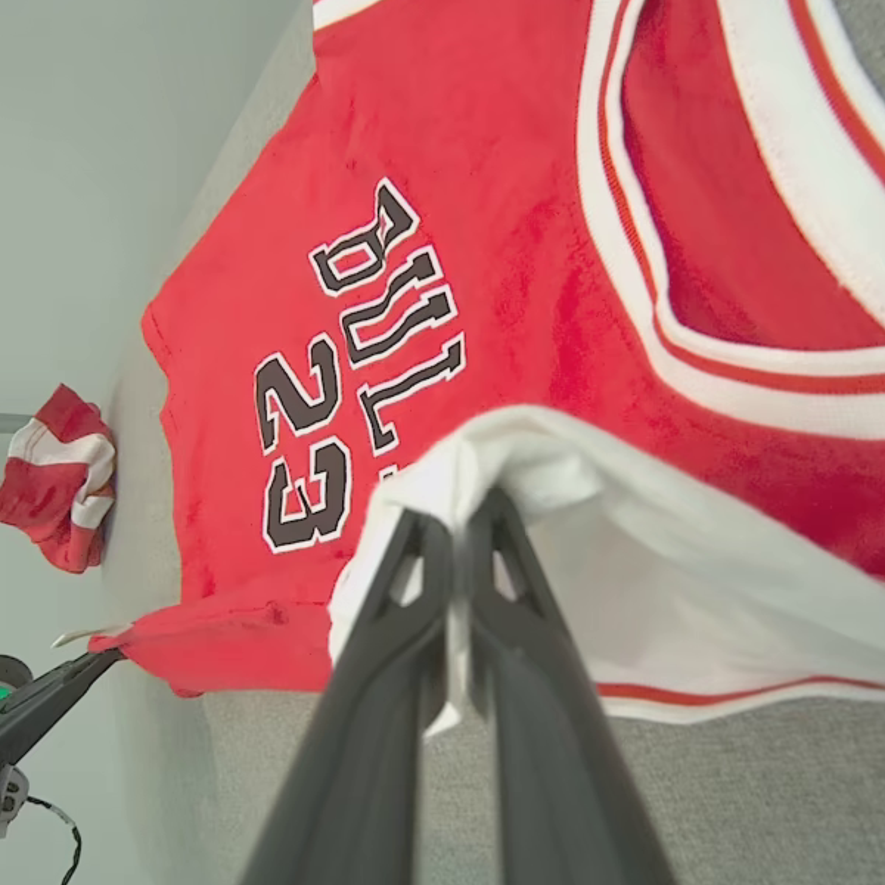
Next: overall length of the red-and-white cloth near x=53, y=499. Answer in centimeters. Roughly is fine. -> ~13 centimeters
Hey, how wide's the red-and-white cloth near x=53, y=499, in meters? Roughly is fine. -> ~0.09 meters
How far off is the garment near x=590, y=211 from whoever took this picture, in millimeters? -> ~188 millimeters
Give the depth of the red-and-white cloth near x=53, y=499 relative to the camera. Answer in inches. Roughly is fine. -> ~23 inches
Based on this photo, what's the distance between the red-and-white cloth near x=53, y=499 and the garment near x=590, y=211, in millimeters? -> ~542 millimeters
